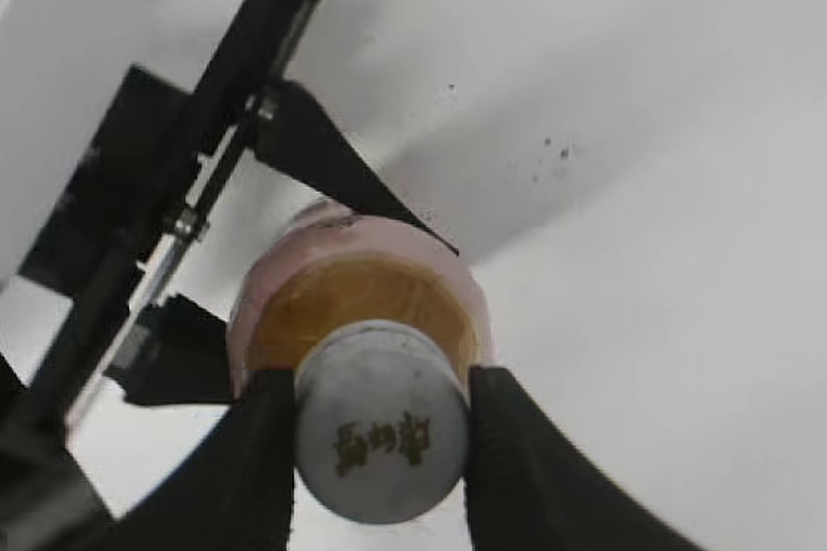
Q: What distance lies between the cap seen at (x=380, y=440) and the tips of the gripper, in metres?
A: 0.012m
